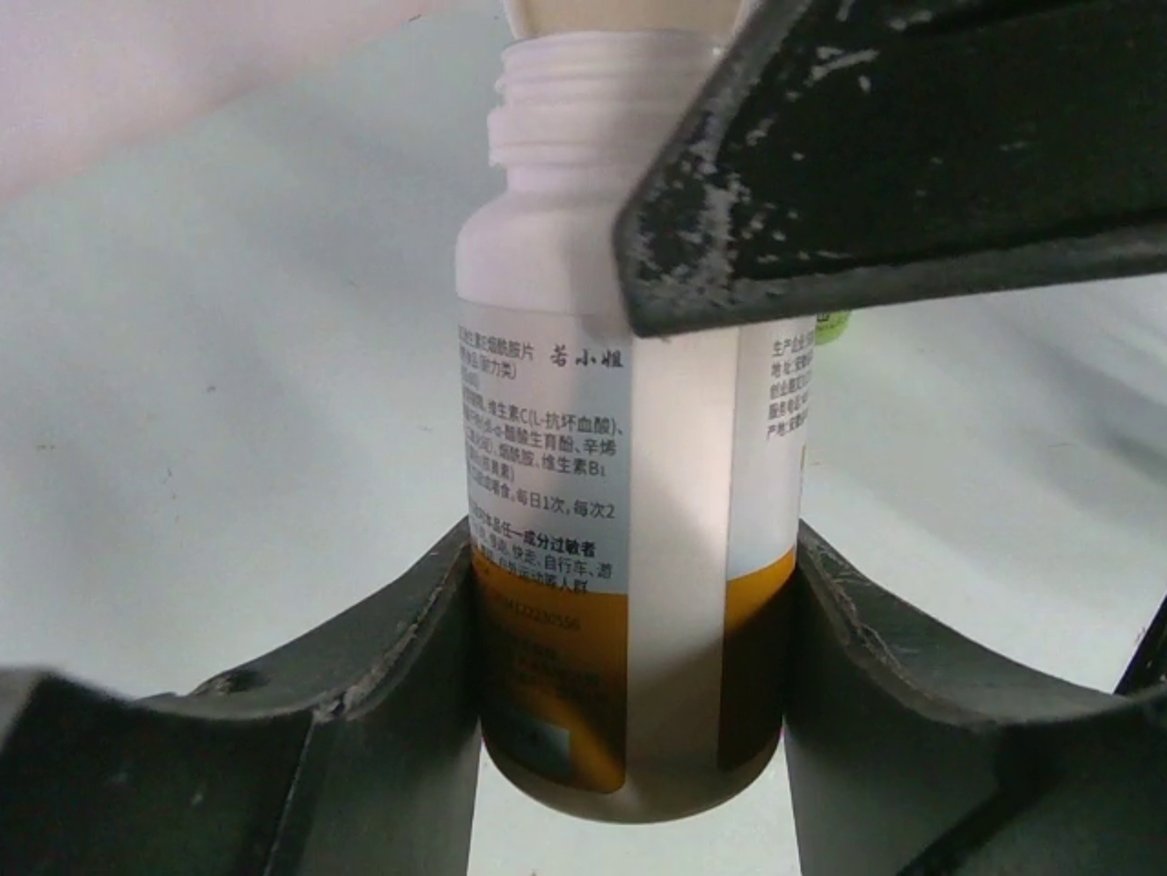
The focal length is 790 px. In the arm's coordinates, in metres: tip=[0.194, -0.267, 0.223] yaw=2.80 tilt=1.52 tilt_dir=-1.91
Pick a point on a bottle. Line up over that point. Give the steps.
Bottle: at (633, 437)
Where the gripper would land: (644, 539)
Offset right in the picture ~ -0.002 m
Offset up in the picture ~ -0.019 m, after correcting for the viewing angle (in raw pixels, the point is above the landing spot)
Picture right, in the arm's axes = (cos(yaw), sin(yaw)) = (cos(2.80), sin(2.80)) = (-0.942, 0.335)
Picture up, in the arm's axes = (-sin(yaw), cos(yaw)) = (-0.335, -0.942)
Move = offset right * picture right + offset up * picture up = -0.002 * (-0.942, 0.335) + (-0.019) * (-0.335, -0.942) = (0.008, 0.017) m
Goal = tip + move = (0.194, -0.267) + (0.008, 0.017) = (0.202, -0.250) m
Distance to move = sqrt(0.008**2 + 0.017**2) = 0.019 m
Lined up to begin with (within 0.02 m)? 0.019 < 0.02, so yes
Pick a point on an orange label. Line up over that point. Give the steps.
Orange label: at (553, 630)
Where the gripper would land: (644, 539)
Offset right in the picture ~ -0.012 m
Offset up in the picture ~ -0.033 m
Picture right, in the arm's axes = (cos(yaw), sin(yaw)) = (cos(2.80), sin(2.80)) = (-0.942, 0.335)
Picture up, in the arm's axes = (-sin(yaw), cos(yaw)) = (-0.335, -0.942)
Move = offset right * picture right + offset up * picture up = -0.012 * (-0.942, 0.335) + (-0.033) * (-0.335, -0.942) = (0.022, 0.027) m
Goal = tip + move = (0.194, -0.267) + (0.022, 0.027) = (0.216, -0.240) m
Distance to move = sqrt(0.022**2 + 0.027**2) = 0.035 m
Lined up to begin with (within 0.02 m)? 0.035 >= 0.02, so no
